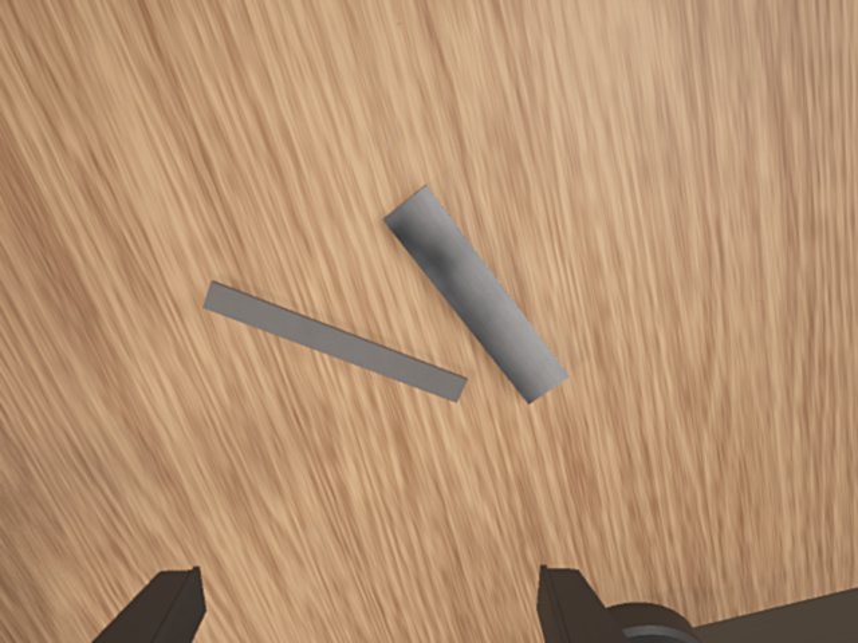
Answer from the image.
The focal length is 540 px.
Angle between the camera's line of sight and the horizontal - 73°
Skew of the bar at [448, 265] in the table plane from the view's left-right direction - 52°
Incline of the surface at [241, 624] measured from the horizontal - 0°
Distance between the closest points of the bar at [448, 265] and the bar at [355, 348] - 0.7 inches
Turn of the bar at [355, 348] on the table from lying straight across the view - 23°
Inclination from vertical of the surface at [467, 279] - 90°
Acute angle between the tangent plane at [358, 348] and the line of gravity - 90°
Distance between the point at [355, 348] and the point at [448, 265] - 2.4 inches
